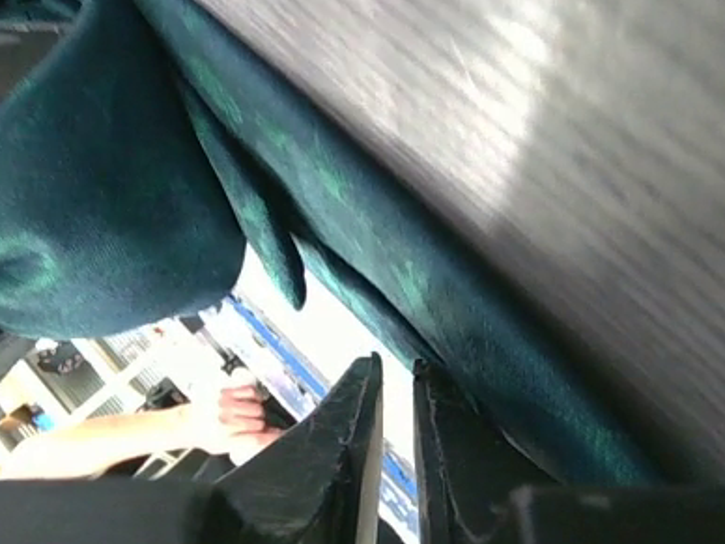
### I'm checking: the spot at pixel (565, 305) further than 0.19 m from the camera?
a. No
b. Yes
a

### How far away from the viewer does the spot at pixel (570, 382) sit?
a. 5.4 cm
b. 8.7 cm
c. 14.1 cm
b

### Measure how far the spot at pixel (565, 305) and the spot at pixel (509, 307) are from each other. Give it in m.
0.009 m.

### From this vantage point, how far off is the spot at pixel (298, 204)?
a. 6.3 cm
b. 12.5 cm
b

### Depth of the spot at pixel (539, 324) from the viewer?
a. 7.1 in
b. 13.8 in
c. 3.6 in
c

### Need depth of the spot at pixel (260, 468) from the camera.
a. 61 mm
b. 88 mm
b

